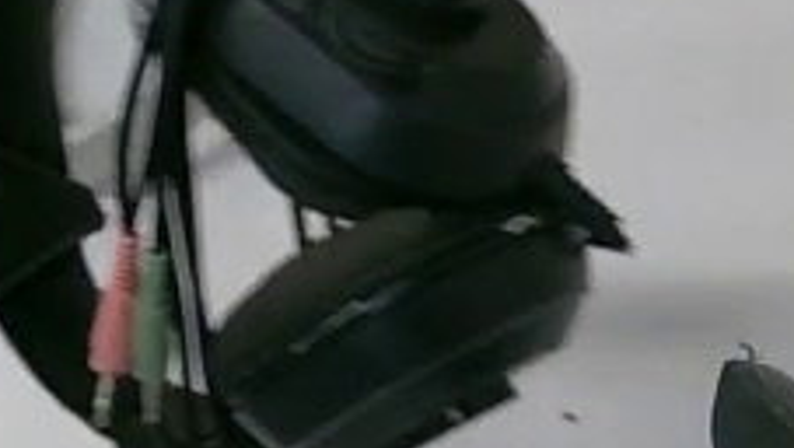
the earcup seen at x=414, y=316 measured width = 4 centimeters.
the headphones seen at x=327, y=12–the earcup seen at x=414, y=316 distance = 6 centimeters.
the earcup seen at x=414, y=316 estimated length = 8 centimeters.
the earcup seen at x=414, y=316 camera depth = 27 centimeters.
